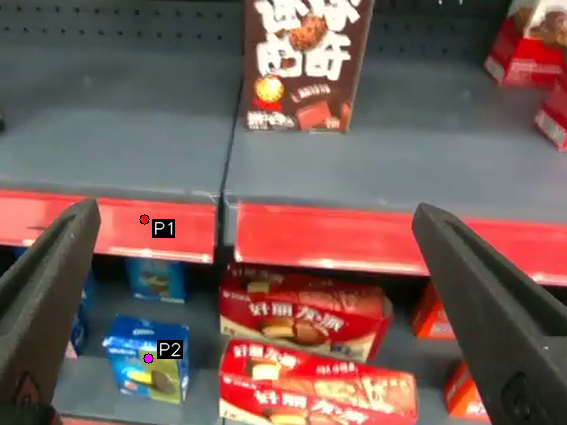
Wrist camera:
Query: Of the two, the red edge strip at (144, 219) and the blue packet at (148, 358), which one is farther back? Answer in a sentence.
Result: The more distant is the blue packet.
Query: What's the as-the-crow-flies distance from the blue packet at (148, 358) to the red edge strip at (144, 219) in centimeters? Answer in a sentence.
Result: It's about 27.8 centimeters.
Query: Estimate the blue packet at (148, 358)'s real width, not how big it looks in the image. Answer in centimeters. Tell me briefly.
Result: Just about 10.4 centimeters.
